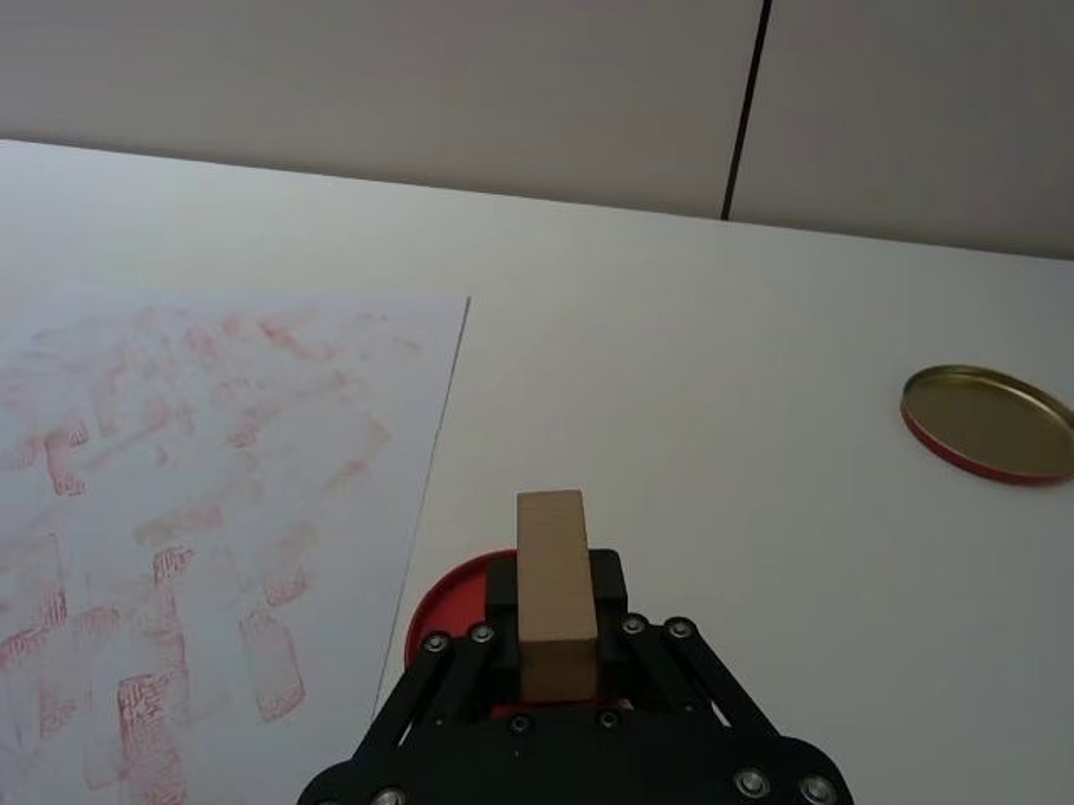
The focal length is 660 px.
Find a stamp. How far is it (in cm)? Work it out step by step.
Position in the image: (554, 579)
Endpoints: (517, 597), (592, 594)
Size in the image = sqrt((592 - 517)^2 + (597 - 594)^2) = 75 px
Physical size ≈ 1.7 cm
Distance = focal length * physical size / size in the image = 660 * 1.7 / 75 = 15.0 cm
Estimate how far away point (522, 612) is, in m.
0.146
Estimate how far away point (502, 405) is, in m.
0.270
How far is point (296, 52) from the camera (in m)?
0.414
